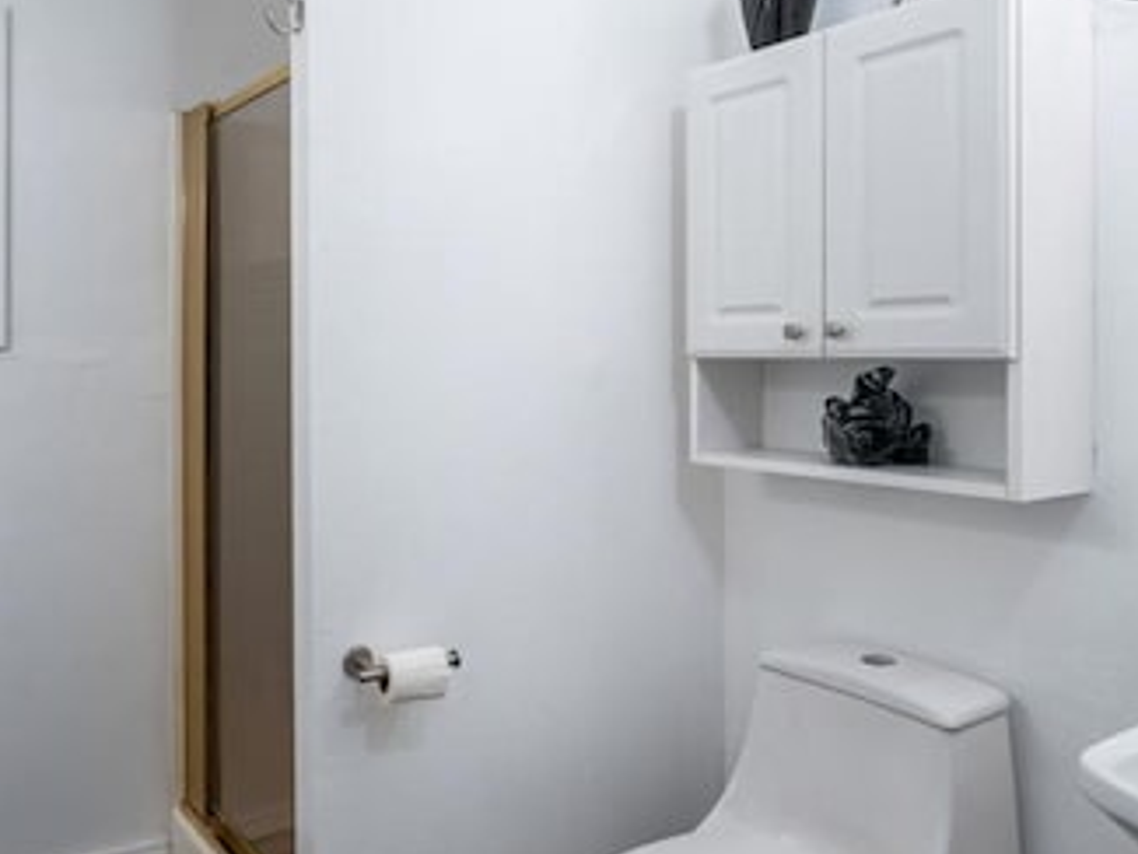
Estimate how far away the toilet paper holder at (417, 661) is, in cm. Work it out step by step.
Opposite edges: (342, 664), (460, 667)
Physical size ≈ 18.8 cm
Size in the image = sqrt((460 - 342)^2 + (667 - 664)^2) = 118 px
Focal length ≈ 1000 px
Distance = focal length * physical size / size in the image = 1000 * 18.8 / 118 = 159.3 cm
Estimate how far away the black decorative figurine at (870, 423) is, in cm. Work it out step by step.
Opposite edges: (820, 424), (931, 424)
Physical size ≈ 17.6 cm
Size in the image = 931 - 820 = 111 px
Distance = focal length * physical size / size in the image = 1000 * 17.6 / 111 = 158.6 cm
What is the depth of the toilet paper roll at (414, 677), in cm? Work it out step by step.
Opposite edges: (384, 667), (456, 667)
Physical size ≈ 11.5 cm
Size in the image = 456 - 384 = 72 px
Distance = focal length * physical size / size in the image = 1000 * 11.5 / 72 = 159.7 cm
